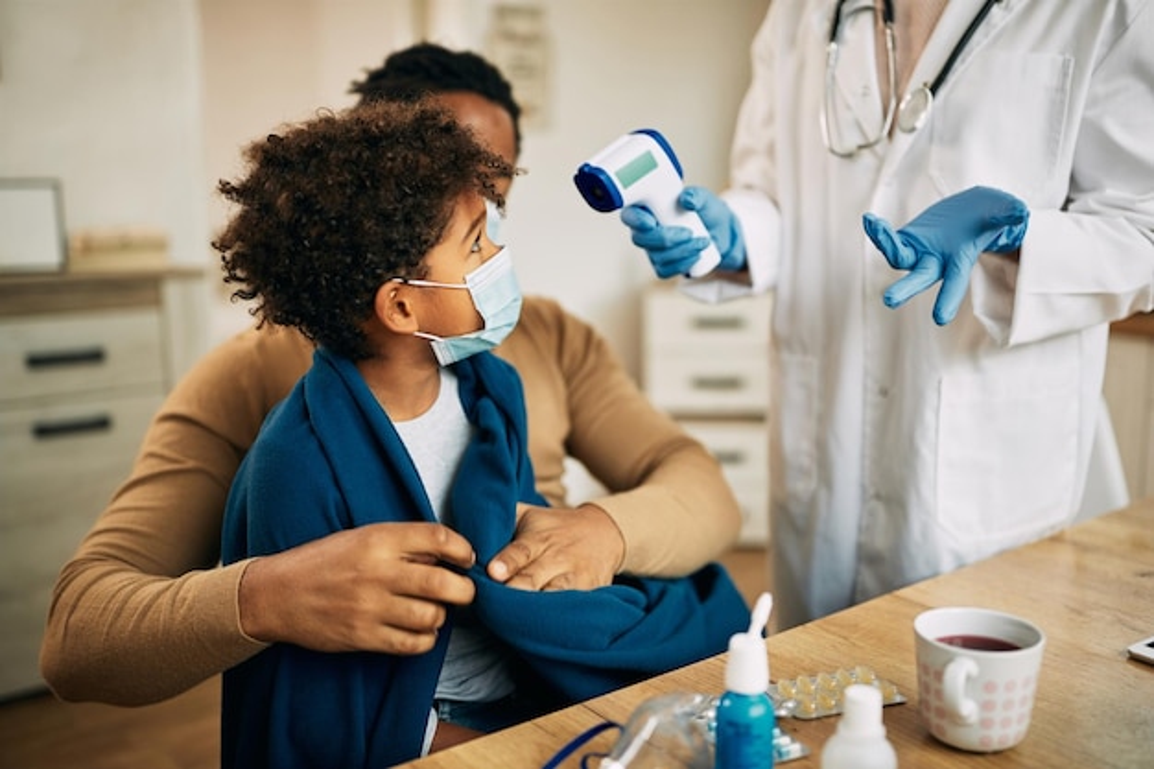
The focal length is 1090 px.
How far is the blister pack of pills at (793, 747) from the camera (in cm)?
83.2
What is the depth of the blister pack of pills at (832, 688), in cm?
90.9
